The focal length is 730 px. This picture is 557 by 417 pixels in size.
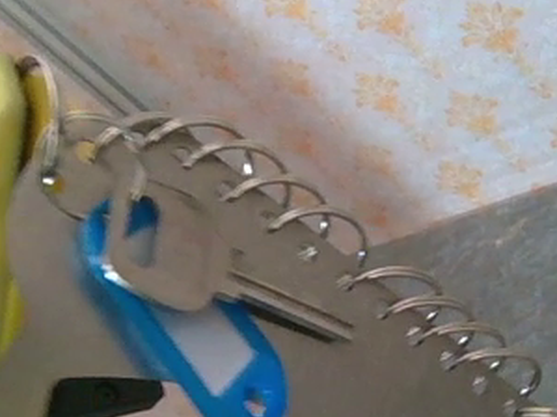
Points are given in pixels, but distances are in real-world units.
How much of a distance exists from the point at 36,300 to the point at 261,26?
2.044 ft

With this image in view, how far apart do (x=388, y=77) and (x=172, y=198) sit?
0.58m

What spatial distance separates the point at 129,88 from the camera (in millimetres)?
888

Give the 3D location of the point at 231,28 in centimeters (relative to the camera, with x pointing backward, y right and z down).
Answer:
(-74.1, -4.7, -17.6)

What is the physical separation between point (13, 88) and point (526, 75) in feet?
1.82

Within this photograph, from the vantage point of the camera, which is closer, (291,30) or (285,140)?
(291,30)

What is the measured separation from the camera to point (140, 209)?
13.0 cm

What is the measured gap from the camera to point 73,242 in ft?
0.42

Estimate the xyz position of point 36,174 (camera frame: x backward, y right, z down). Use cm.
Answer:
(-12.7, -4.2, -0.6)

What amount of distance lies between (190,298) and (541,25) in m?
0.52

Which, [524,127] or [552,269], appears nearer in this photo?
[552,269]

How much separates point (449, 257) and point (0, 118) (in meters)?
0.65

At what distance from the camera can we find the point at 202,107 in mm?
864

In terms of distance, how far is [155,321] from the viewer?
0.416ft

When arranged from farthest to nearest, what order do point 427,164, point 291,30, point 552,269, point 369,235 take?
point 369,235 > point 427,164 > point 291,30 > point 552,269

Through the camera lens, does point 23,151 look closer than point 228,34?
Yes

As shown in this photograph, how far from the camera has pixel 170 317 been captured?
0.419ft

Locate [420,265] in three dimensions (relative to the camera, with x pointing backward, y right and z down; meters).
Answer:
(-0.758, 0.146, 0.060)

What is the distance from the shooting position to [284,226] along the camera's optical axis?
14.6cm

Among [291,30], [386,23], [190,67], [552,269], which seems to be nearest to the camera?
[552,269]

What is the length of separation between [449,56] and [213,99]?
0.988 ft

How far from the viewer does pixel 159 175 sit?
133 millimetres

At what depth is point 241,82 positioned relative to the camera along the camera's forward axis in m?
0.80
